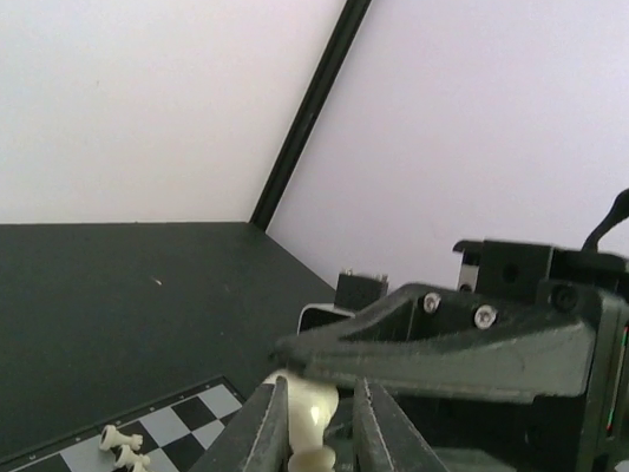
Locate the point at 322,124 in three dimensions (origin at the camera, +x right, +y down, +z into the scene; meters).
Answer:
(0.016, -0.211, 0.883)

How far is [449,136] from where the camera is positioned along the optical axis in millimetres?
743

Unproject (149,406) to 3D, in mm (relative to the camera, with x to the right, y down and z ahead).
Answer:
(-142, 147, 394)

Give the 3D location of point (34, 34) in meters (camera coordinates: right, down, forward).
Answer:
(-0.307, -0.221, 0.513)

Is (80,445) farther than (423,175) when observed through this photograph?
No

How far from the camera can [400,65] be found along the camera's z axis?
2.592 ft

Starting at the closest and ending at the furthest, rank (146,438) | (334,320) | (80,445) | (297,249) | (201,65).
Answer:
(334,320) → (80,445) → (146,438) → (201,65) → (297,249)

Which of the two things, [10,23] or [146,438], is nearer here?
[146,438]

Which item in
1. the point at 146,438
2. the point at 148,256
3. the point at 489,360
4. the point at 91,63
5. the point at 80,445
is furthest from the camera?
the point at 148,256

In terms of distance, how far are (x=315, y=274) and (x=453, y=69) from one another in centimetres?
43.3

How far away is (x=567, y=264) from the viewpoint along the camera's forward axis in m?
0.15

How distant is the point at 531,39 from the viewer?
26.41 inches

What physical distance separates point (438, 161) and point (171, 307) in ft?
1.54

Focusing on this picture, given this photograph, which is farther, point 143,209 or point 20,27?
point 143,209

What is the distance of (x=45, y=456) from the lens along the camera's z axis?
1.046 ft

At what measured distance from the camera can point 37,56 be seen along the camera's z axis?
1.724 feet

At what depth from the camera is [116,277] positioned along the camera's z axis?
22.28 inches

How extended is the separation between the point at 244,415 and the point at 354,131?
80.4 centimetres

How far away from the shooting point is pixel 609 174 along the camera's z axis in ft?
2.02

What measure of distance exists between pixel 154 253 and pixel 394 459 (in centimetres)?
64.3

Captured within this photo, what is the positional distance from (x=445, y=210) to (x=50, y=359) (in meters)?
0.58

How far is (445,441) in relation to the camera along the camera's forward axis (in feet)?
0.41

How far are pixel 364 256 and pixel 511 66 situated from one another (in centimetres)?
38.2
